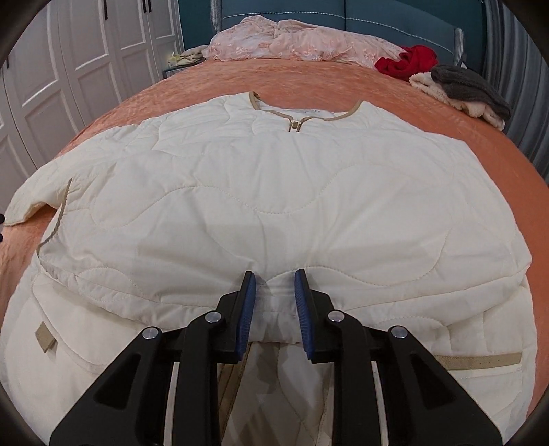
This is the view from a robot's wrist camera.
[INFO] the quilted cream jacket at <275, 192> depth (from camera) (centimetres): 14.2
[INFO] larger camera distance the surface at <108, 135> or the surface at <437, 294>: surface at <108, 135>
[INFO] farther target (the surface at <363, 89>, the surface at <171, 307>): surface at <363, 89>
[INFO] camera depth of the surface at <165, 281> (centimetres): 11.0
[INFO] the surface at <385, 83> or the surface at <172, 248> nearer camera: surface at <172, 248>
